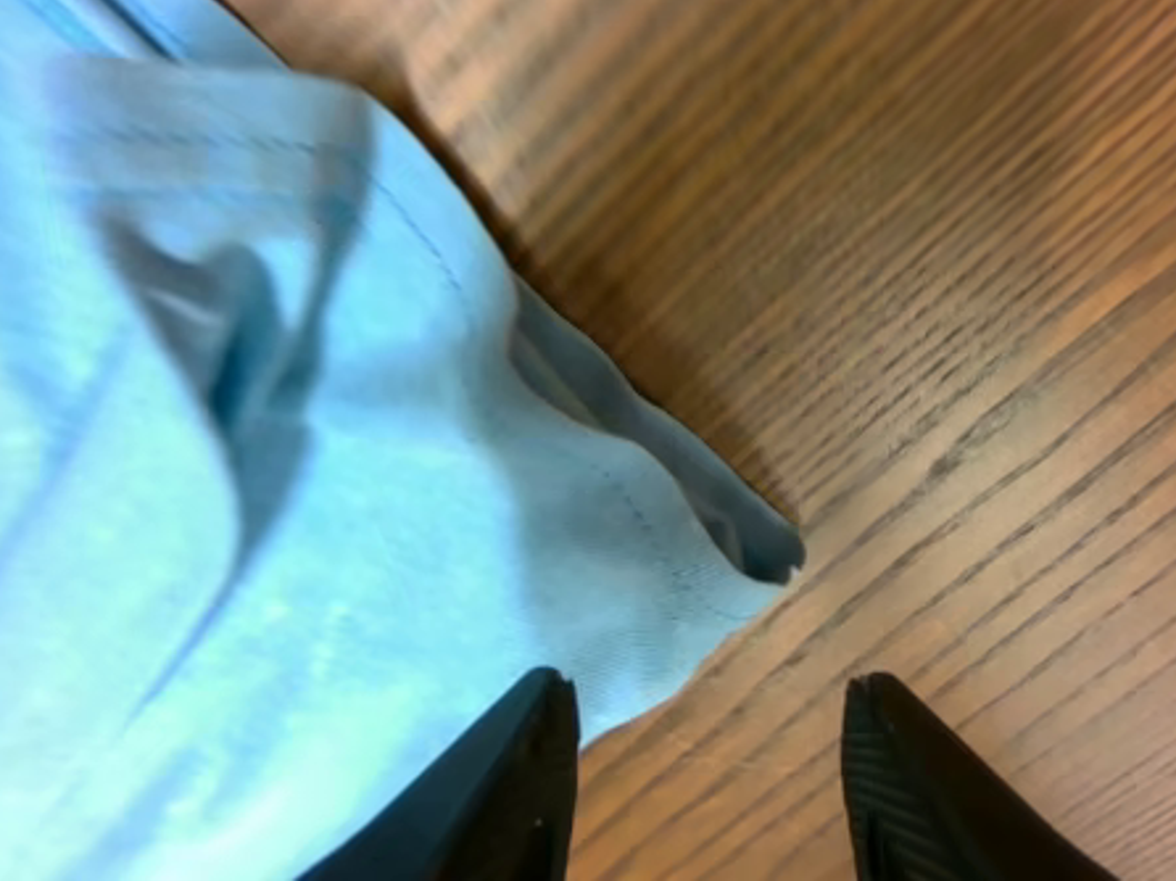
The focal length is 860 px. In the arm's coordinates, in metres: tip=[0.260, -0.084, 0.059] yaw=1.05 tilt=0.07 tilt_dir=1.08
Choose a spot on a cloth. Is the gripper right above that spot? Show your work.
Cloth: pixel (278, 497)
Spot straight below the gripper: (682, 444)
Gap right in the picture ≈ -0.075 m
Gap up in the picture ≈ -0.011 m
Picture right, in the arm's axes = (cos(yaw), sin(yaw)) = (cos(1.05), sin(1.05)) = (0.498, 0.867)
Picture up, in the arm's axes = (-sin(yaw), cos(yaw)) = (-0.867, 0.498)
Move = gap right · picture right + gap up · picture up = -0.075 · (0.498, 0.867) + (-0.011) · (-0.867, 0.498) = (-0.028, -0.071) m
Goal = tip + move = (0.260, -0.084) + (-0.028, -0.071) = (0.232, -0.155) m
Length of the move = √((-0.028)² + (-0.071)²) = 0.076 m
Lined up (within 0.02 m)? 0.076 ≥ 0.02, so no
